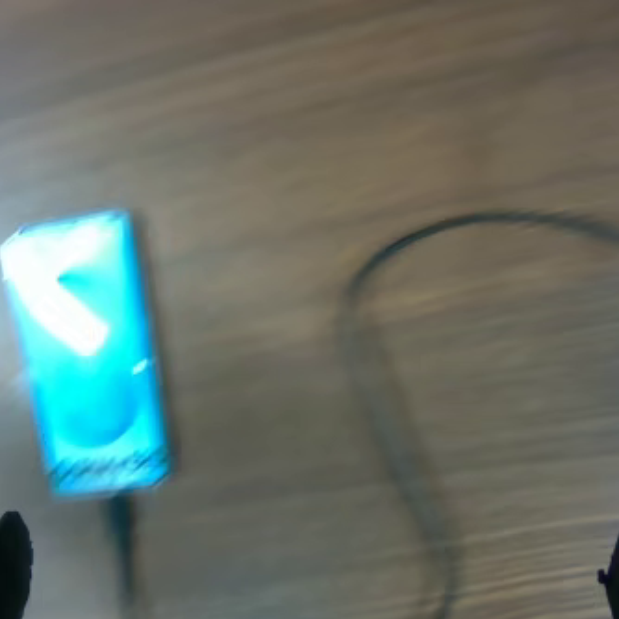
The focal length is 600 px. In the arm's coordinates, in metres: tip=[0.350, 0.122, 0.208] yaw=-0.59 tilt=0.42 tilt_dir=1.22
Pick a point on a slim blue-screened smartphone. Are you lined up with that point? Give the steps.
Slim blue-screened smartphone: at (73, 265)
Going straight down, the gripper lands at: (364, 389)
Error right in the picture ≈ -0.155 m
Error up in the picture ≈ 0.063 m
Picture right, in the arm's axes = (cos(yaw), sin(yaw)) = (cos(-0.59), sin(-0.59)) = (0.831, -0.556)
Picture up, in the arm's axes = (-sin(yaw), cos(yaw)) = (0.556, 0.831)
Move = error right × picture right + error up × picture up = -0.155 × (0.831, -0.556) + 0.063 × (0.556, 0.831) = (-0.094, 0.139) m
New position = tip + move = (0.350, 0.122) + (-0.094, 0.139) = (0.256, 0.261) m
Distance to move = √((-0.094)² + 0.139²) = 0.168 m
Lined up (within 0.02 m)? 0.168 ≥ 0.02, so no
